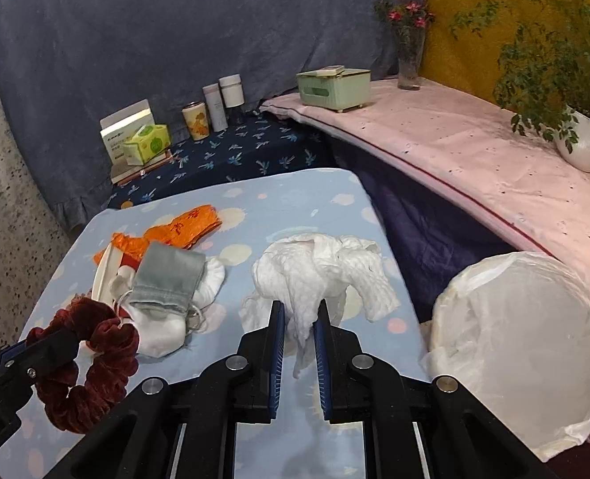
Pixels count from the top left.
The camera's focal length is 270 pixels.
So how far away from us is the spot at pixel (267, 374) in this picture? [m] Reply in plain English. Seen from the camera, the spot at pixel (267, 374) lies at a depth of 0.076 meters.
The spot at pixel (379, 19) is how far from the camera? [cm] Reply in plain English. Measured from the camera, the spot at pixel (379, 19) is 86.2 centimeters away.
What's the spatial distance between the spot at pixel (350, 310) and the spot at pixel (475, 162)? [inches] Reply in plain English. Taking depth into account, the spot at pixel (350, 310) and the spot at pixel (475, 162) are 14.6 inches apart.
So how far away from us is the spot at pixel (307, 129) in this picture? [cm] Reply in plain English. The spot at pixel (307, 129) has a depth from the camera of 82.5 centimeters.
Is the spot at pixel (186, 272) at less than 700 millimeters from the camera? yes
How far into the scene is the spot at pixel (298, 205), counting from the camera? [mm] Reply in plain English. The camera is separated from the spot at pixel (298, 205) by 443 millimeters.
